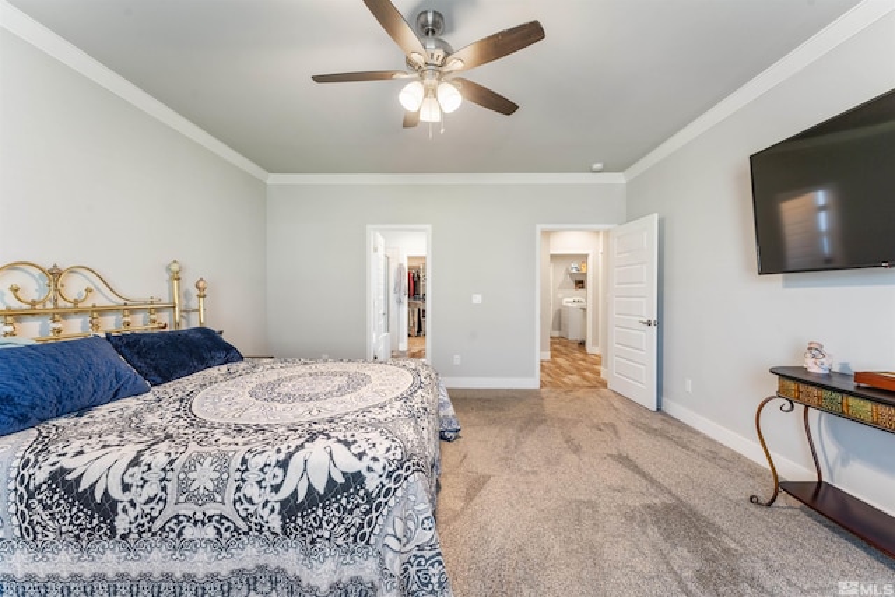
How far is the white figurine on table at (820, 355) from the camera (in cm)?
175.9
